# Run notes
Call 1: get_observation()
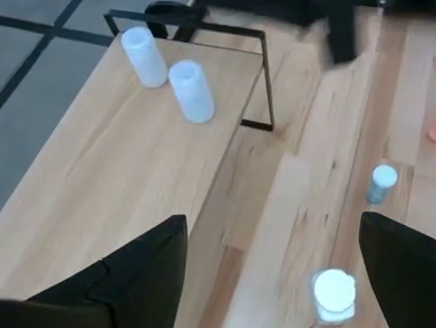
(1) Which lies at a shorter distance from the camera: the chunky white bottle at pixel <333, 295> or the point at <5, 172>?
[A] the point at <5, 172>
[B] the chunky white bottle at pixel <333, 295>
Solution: B
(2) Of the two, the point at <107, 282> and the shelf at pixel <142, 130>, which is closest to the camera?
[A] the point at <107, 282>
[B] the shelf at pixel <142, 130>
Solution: A
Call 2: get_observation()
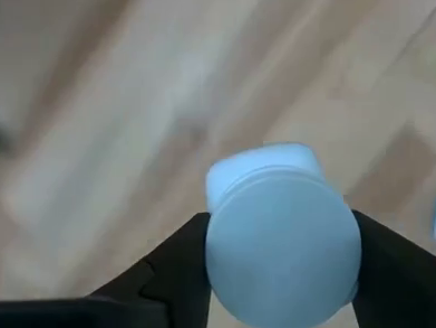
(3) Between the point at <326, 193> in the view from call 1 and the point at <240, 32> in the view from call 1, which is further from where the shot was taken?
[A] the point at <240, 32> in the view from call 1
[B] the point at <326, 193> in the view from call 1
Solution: B
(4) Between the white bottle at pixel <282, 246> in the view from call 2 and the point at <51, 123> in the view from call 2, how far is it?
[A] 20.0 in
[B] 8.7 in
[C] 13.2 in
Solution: C
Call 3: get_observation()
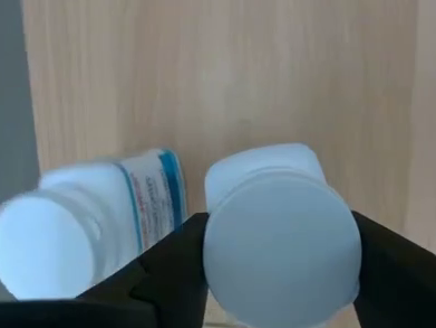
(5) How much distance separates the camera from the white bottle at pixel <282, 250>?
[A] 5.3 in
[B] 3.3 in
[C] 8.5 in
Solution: B
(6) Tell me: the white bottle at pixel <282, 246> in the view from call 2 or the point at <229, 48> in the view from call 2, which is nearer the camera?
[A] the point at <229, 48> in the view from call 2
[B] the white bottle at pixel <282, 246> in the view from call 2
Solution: B
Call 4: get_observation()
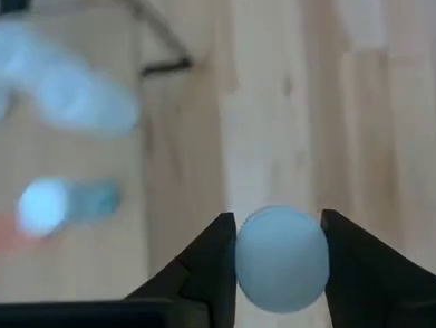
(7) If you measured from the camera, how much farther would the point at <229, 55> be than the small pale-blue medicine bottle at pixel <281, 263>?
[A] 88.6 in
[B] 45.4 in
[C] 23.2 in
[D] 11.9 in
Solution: D
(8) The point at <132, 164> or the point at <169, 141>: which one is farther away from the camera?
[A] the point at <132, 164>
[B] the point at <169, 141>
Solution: B
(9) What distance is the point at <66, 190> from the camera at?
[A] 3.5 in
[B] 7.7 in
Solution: B
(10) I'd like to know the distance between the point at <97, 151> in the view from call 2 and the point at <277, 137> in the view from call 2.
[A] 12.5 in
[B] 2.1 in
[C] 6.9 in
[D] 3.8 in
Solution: C
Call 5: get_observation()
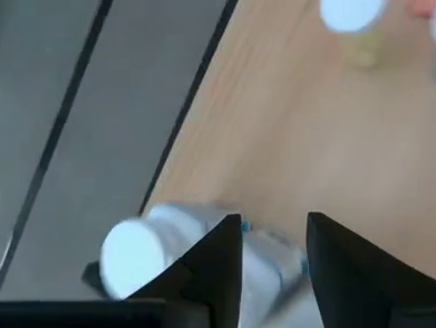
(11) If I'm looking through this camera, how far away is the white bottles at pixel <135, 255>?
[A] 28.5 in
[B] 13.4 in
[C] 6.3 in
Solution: C
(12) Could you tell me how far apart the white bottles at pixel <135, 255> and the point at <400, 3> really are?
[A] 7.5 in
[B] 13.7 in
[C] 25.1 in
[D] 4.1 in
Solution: A
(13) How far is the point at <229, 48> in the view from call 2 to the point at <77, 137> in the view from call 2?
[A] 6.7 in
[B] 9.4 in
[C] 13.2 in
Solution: A
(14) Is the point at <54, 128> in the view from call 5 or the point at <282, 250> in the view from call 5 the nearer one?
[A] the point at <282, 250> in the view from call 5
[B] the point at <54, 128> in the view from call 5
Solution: A
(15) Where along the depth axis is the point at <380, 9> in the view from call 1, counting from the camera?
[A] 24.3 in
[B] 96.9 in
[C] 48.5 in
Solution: A
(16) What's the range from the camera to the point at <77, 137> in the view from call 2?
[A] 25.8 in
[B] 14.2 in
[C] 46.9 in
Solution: B
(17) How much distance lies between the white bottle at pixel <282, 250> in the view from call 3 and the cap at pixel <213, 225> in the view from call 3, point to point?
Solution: 0.7 in
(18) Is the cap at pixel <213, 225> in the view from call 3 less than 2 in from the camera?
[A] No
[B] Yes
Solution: A
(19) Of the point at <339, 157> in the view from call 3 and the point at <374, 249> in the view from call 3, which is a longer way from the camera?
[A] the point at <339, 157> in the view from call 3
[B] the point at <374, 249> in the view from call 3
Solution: A
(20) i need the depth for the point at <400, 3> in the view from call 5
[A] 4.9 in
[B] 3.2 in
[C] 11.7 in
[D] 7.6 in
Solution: D
